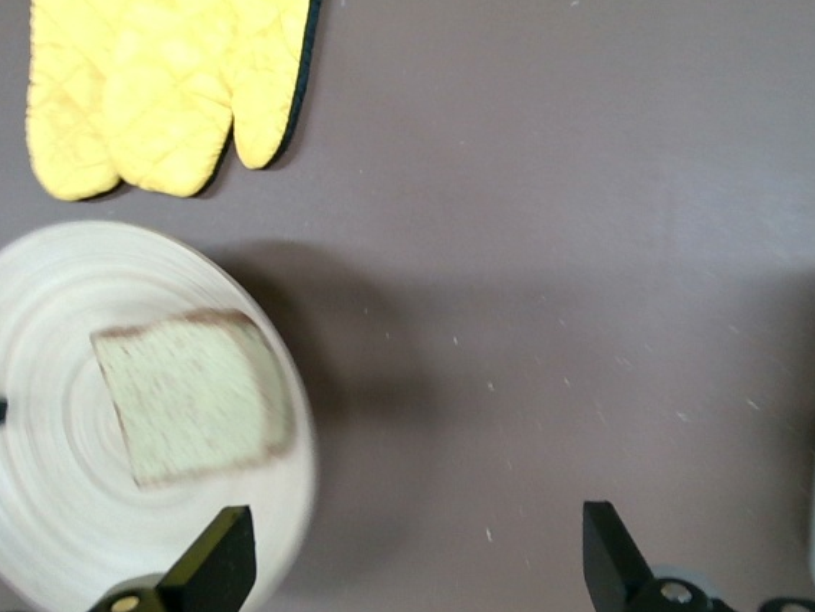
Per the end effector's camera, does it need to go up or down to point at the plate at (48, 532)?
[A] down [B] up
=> A
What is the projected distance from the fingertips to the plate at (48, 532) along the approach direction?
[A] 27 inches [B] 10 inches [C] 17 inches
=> B
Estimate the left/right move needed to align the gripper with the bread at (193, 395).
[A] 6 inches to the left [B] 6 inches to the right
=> A
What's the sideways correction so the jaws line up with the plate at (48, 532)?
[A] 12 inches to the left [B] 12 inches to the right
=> A
